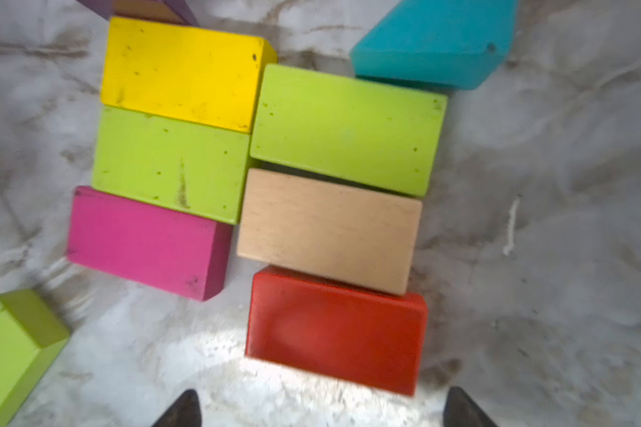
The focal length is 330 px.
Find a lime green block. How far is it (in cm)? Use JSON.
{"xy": [17, 339], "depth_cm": 13.3}
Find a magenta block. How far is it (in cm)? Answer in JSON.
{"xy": [163, 248], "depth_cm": 11.9}
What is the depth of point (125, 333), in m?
0.141
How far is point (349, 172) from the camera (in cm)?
10.5
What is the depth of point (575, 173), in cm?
10.7
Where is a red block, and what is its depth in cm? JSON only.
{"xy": [325, 327], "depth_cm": 10.1}
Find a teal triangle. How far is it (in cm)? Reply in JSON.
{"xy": [442, 41], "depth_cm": 8.5}
